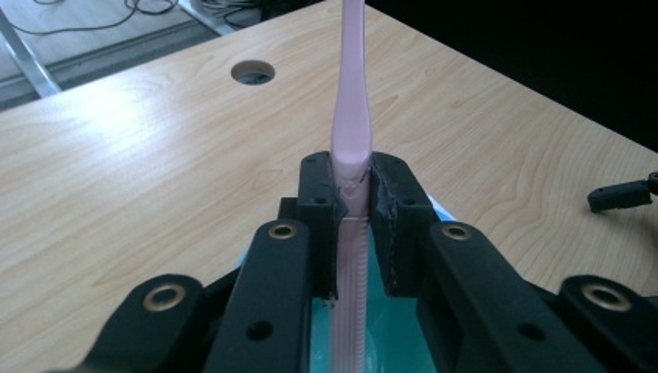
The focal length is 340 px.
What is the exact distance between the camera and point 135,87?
1.120 feet

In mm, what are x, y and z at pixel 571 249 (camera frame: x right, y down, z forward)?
(199, 51, 275)

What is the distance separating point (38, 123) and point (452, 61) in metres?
0.456

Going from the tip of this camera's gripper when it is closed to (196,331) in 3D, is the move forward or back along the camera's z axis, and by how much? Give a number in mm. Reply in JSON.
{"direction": "back", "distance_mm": 52}

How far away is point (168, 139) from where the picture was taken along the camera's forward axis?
303mm

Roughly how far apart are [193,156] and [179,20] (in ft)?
5.238

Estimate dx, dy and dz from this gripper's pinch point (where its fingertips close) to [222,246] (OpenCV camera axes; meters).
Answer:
(-0.087, 0.041, 0.133)

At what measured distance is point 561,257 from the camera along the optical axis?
0.268 m

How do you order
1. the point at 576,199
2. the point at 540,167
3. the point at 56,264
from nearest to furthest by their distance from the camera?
the point at 56,264, the point at 576,199, the point at 540,167

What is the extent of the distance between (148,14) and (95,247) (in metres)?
1.728

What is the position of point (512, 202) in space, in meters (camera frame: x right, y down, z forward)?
(0.163, 0.014, 0.299)

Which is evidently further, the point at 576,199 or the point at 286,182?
the point at 576,199

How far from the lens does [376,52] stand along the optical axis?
0.432m

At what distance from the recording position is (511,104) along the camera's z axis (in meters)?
0.392

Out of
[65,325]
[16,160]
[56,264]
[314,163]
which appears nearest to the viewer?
[314,163]

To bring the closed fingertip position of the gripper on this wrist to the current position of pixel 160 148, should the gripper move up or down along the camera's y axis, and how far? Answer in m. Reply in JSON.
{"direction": "up", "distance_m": 0.036}

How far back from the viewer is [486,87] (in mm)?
409

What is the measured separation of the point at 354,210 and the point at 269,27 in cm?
41.0

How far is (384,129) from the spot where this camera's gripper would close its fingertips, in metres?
0.242

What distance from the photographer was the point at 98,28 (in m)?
1.456

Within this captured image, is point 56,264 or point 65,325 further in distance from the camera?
point 56,264

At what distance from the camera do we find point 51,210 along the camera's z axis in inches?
9.73

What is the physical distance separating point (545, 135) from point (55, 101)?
1.632 feet

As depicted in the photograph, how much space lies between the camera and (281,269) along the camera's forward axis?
6.5cm

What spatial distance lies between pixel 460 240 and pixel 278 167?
0.773 feet

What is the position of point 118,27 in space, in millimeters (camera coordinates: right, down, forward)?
(-936, -709, 1484)
